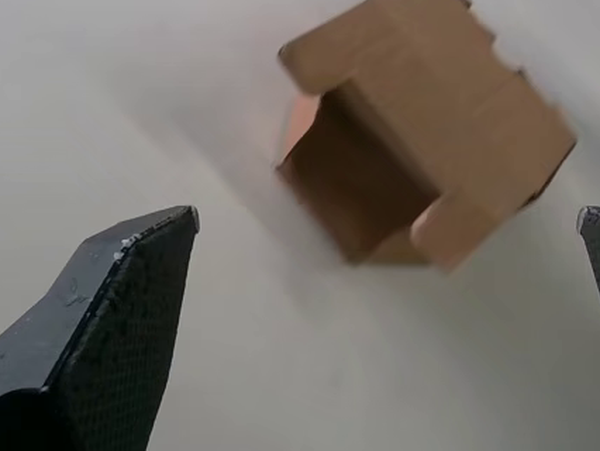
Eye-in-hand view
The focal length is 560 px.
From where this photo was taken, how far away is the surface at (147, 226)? 8.1 cm or so.
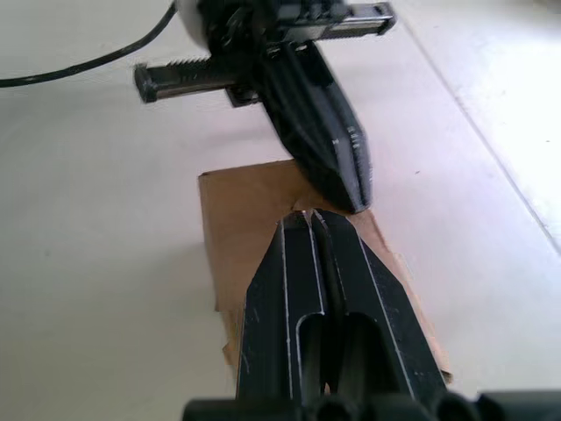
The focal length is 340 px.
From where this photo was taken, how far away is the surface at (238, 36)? 13.7 cm or so.
